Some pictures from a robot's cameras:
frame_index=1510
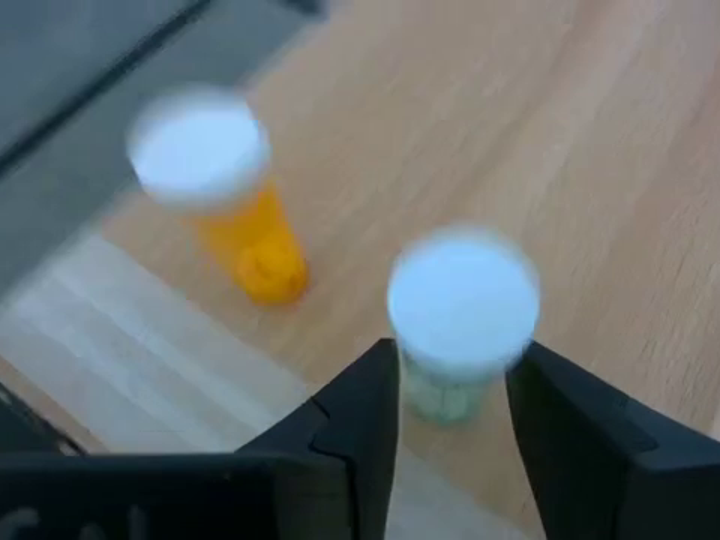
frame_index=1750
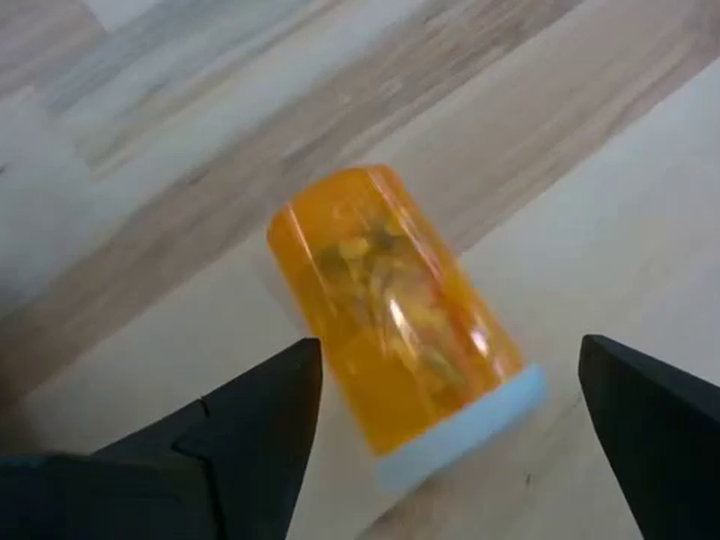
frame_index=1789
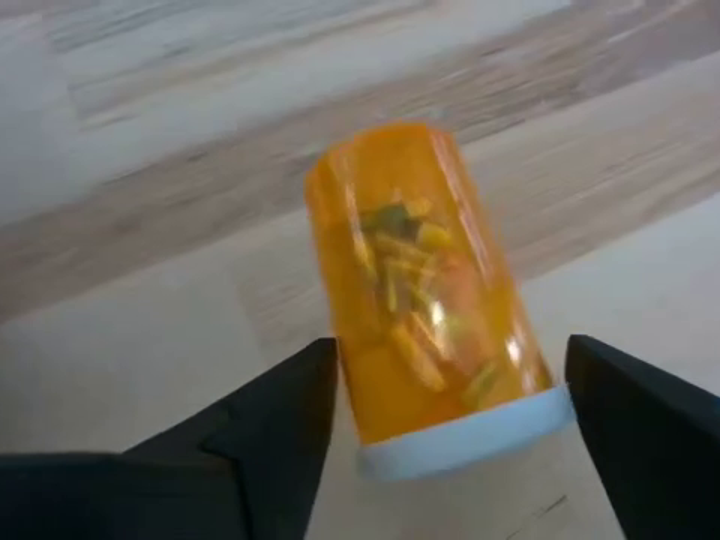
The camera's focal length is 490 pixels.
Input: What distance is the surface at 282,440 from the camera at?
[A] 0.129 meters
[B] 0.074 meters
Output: B
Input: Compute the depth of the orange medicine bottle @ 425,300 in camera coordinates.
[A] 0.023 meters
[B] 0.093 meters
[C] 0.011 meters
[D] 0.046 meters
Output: B
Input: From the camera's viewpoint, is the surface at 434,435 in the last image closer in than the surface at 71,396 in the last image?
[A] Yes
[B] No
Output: A
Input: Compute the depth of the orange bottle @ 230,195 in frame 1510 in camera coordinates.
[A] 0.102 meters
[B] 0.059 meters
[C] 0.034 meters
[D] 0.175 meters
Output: A
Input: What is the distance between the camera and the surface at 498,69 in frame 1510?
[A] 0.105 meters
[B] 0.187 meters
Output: B
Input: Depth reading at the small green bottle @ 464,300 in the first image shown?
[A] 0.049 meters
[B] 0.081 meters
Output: B
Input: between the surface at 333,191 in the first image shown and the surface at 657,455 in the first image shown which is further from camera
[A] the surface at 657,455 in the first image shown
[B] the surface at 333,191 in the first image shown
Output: B
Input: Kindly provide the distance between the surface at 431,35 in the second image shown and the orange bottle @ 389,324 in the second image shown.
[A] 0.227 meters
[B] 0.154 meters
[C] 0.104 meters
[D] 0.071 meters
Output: C
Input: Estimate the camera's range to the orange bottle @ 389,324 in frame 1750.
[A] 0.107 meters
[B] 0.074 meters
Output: A
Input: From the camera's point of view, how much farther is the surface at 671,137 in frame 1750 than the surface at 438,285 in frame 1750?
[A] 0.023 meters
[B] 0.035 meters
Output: B
